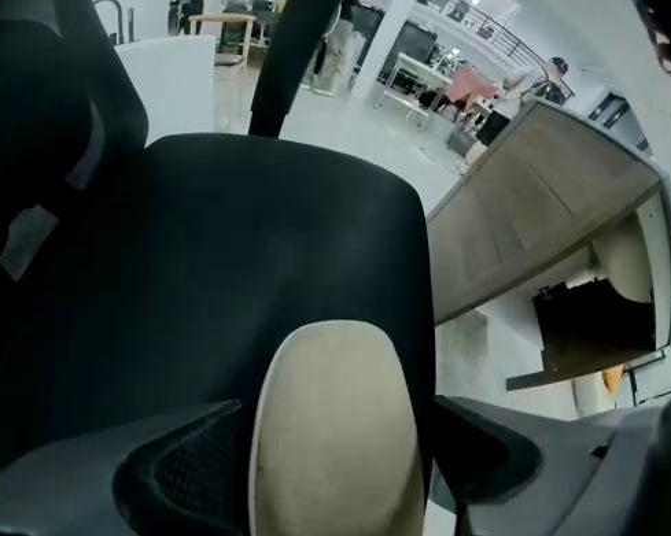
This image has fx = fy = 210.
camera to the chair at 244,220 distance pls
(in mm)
~203 mm

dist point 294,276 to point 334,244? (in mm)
~53 mm

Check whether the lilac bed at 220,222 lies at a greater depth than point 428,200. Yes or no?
Lilac bed not visible

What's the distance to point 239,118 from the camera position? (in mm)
~1301 mm

